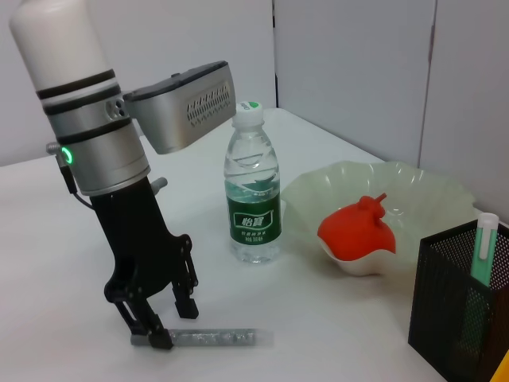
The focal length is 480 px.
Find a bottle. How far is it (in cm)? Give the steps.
Pixel: (251, 167)
Opposite edges: (247, 101), (257, 263)
Size in pixels = √((257 - 247)² + (263 - 101)²) = 162 px
Real size ≈ 18.0 cm
Depth = focal length × real size / size in pixels = 480 × 18.0 / 162 = 53.3 cm
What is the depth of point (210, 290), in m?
0.506
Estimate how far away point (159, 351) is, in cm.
43.6
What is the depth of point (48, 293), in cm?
51.6
